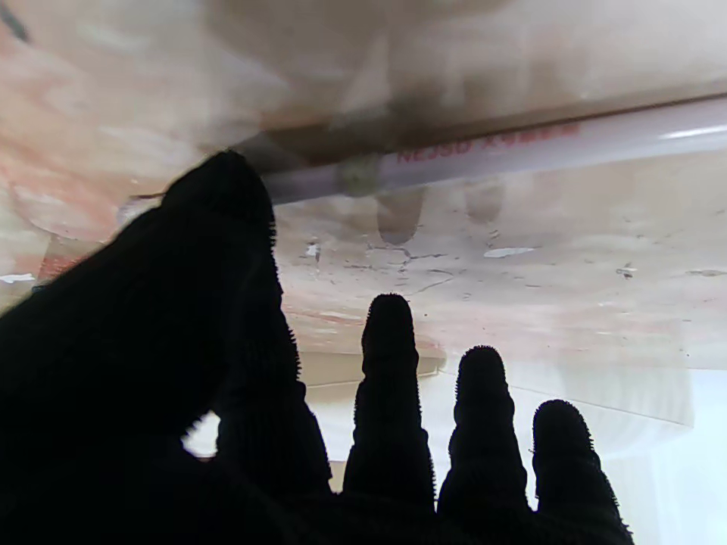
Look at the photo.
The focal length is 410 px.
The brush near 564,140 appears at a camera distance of 7.7 cm.
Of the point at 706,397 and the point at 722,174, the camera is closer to the point at 722,174.
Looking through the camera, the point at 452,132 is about 8.1 cm away.
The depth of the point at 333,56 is 6.6 cm.
